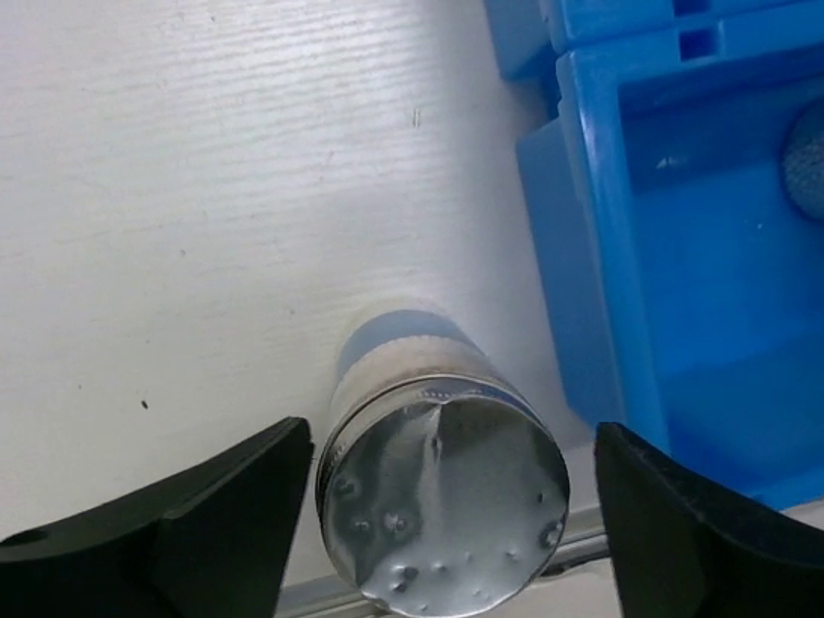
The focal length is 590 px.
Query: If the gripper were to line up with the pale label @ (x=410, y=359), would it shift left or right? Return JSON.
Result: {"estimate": "left"}
